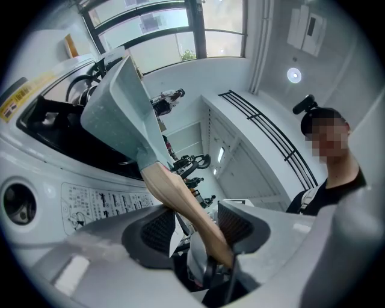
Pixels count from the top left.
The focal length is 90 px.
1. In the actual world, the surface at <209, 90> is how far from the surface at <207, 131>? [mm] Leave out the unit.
2246
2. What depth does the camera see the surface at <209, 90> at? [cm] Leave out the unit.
296.3
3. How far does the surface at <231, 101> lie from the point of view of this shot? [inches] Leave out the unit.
115.0
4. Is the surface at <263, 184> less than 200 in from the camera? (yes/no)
yes
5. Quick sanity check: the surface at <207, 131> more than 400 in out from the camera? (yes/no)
no
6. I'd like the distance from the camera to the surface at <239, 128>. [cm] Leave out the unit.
220.0
